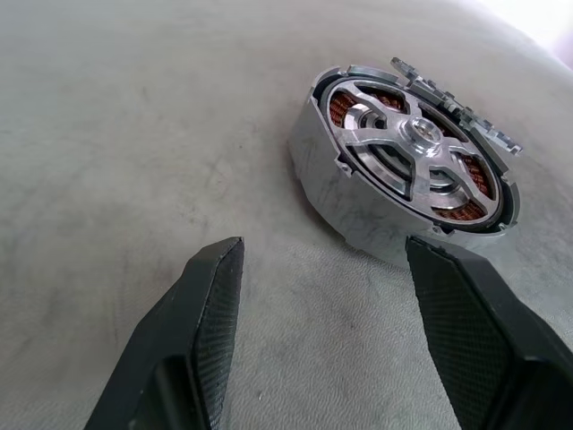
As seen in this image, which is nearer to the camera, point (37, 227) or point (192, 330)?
point (192, 330)

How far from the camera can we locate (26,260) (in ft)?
0.303

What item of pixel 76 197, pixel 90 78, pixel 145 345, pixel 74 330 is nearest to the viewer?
pixel 145 345

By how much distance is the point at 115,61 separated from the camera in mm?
156

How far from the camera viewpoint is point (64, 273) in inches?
3.68

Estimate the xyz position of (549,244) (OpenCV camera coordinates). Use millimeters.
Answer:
(153, 16, 200)

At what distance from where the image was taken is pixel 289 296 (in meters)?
0.114

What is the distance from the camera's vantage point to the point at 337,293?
0.122 meters

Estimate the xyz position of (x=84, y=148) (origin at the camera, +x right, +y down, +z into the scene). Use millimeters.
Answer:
(-70, -24, 121)

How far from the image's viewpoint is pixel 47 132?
0.394ft

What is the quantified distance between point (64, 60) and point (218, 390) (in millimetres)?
147

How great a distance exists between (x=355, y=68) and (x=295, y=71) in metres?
0.050

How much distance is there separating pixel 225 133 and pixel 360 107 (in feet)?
0.196

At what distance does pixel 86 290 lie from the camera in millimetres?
93

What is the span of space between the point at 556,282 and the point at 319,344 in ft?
0.491

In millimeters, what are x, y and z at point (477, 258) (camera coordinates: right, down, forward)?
(43, 9, 77)

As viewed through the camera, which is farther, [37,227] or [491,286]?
[37,227]

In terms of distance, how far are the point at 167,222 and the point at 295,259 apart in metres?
0.045

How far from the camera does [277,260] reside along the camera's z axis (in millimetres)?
121

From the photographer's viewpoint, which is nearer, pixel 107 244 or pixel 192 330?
pixel 192 330

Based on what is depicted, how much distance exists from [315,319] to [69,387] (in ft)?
0.222

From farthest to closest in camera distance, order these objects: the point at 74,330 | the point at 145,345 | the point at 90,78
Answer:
1. the point at 90,78
2. the point at 74,330
3. the point at 145,345

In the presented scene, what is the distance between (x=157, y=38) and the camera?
0.178m
